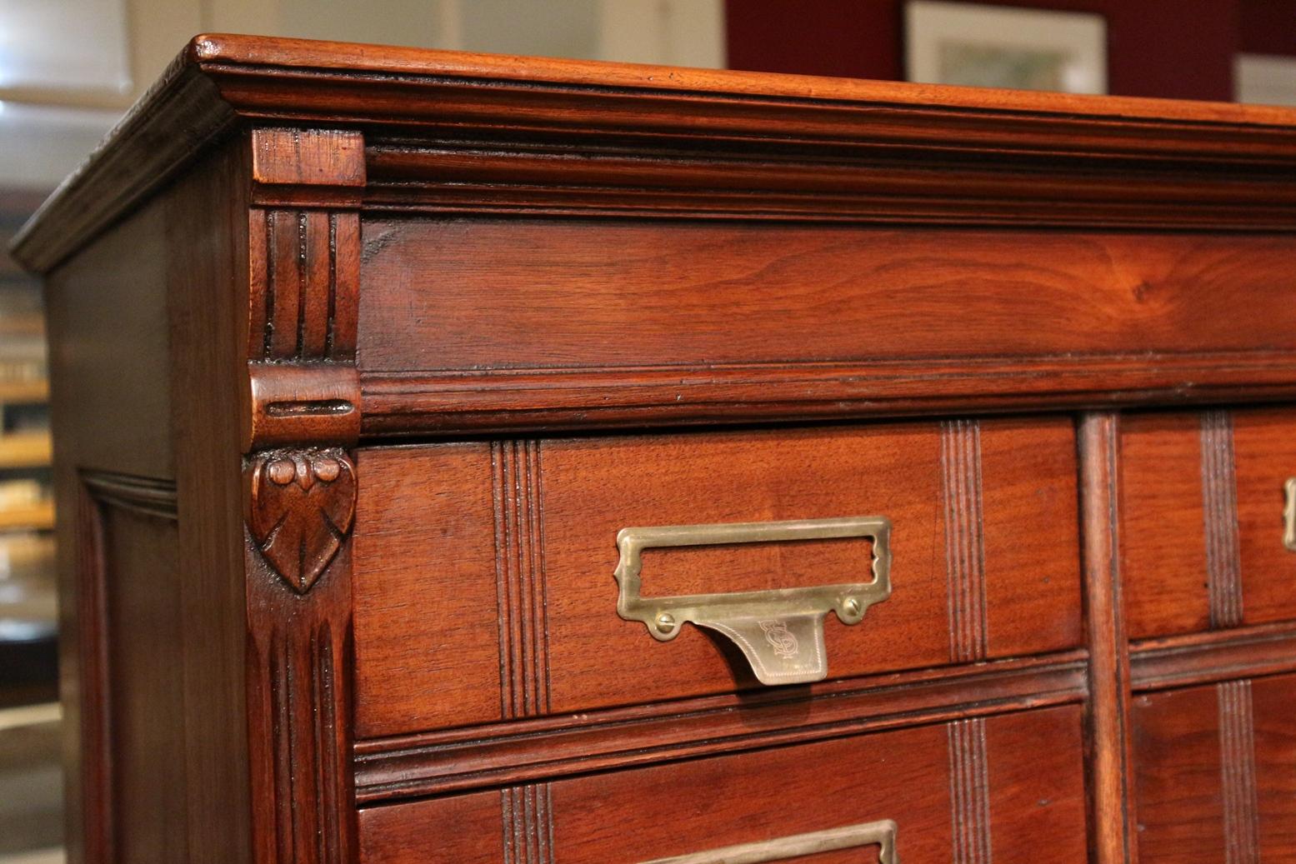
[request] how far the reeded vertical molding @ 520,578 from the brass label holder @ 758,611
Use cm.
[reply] Around 7.7 cm, point to point.
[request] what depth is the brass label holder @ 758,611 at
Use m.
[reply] Maybe 0.623 m.
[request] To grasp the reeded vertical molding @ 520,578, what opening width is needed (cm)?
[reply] roughly 1.4 cm
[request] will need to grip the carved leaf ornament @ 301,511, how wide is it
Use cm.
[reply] Just about 2.9 cm.
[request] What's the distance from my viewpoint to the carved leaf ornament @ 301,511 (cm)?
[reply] Somewhere near 56.3 cm.
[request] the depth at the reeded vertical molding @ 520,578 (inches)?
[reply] Approximately 23.6 in.
